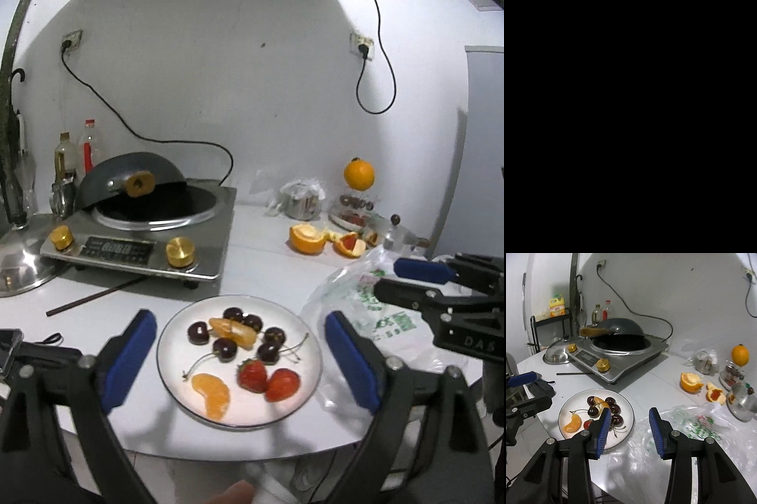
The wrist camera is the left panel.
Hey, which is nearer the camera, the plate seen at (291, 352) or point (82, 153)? the plate seen at (291, 352)
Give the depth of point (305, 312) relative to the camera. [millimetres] 345 mm
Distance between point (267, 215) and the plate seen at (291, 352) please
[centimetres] 48.7 cm
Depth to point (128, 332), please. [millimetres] 90 mm
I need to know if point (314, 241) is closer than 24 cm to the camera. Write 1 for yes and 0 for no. 0
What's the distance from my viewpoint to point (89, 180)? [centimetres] 41.5 cm
